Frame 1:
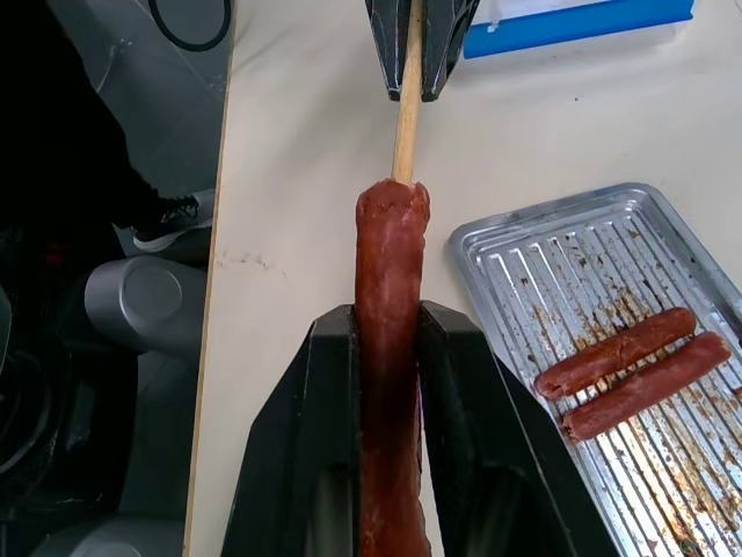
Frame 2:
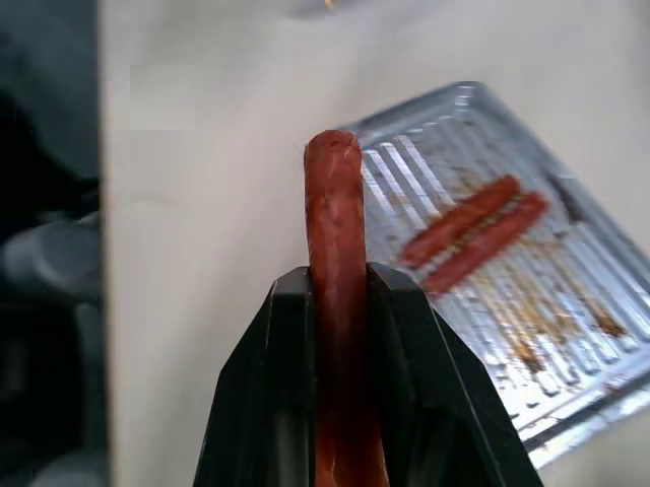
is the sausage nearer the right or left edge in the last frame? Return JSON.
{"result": "right"}
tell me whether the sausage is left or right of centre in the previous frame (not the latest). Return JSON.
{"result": "right"}
